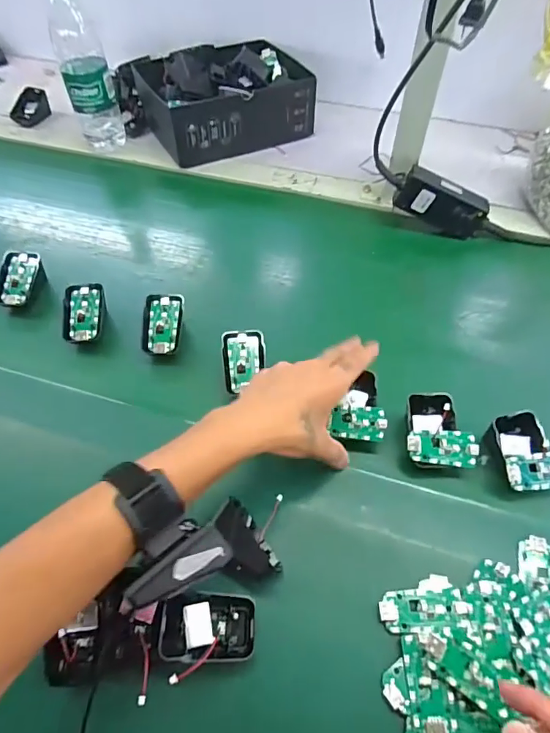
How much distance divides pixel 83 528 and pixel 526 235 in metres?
0.637

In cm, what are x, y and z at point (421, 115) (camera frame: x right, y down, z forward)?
(18.1, -31.0, 57.0)

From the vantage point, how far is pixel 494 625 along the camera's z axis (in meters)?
0.349

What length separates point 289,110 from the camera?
725 millimetres

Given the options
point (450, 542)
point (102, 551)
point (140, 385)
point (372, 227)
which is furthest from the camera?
point (372, 227)

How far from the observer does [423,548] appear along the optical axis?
0.402 meters

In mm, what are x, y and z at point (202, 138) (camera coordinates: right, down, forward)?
(-108, -343, 694)

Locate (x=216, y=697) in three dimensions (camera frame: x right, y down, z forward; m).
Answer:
(-0.046, 0.258, 0.360)

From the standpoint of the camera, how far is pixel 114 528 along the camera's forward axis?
0.944ft

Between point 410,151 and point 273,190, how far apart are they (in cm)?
20.2

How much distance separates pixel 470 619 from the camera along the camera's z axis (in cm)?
35.1

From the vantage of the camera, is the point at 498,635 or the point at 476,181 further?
the point at 476,181

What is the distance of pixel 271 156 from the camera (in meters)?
0.741

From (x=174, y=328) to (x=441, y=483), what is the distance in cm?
31.8

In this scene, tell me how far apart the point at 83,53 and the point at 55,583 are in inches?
27.17

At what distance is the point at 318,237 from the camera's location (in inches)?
27.33

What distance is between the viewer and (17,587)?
247mm

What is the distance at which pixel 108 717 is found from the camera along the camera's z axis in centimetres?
33.2

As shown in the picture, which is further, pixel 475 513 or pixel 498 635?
pixel 475 513

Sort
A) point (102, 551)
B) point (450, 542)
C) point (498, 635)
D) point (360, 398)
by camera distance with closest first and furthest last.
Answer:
point (102, 551) < point (498, 635) < point (450, 542) < point (360, 398)

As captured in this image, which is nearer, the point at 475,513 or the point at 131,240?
the point at 475,513

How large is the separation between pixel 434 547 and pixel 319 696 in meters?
0.150

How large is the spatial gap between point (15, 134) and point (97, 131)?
0.523 ft
